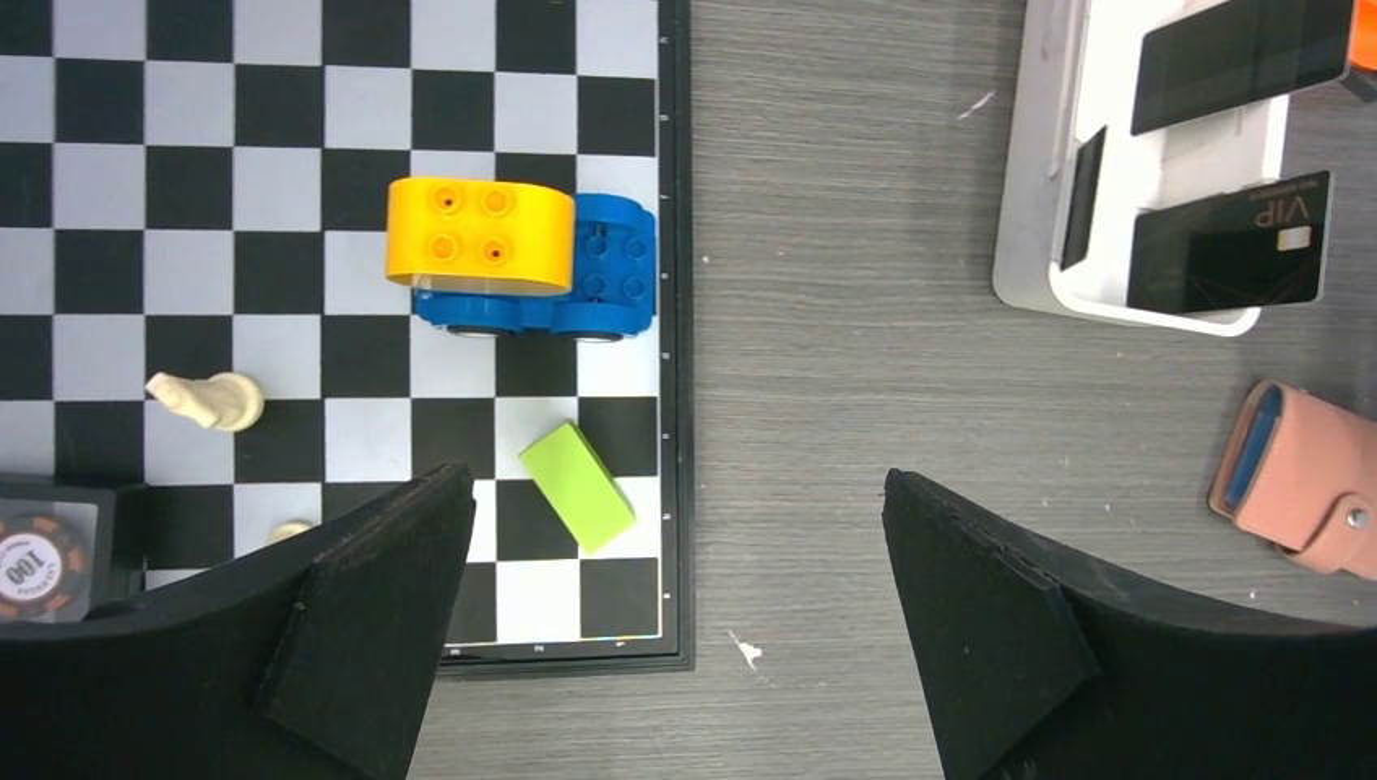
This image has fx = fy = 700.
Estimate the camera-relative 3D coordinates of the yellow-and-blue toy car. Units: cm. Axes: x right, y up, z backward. (-5.5, 4.3, -23.4)
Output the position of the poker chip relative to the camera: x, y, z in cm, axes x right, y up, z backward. (-25.9, -7.0, -27.5)
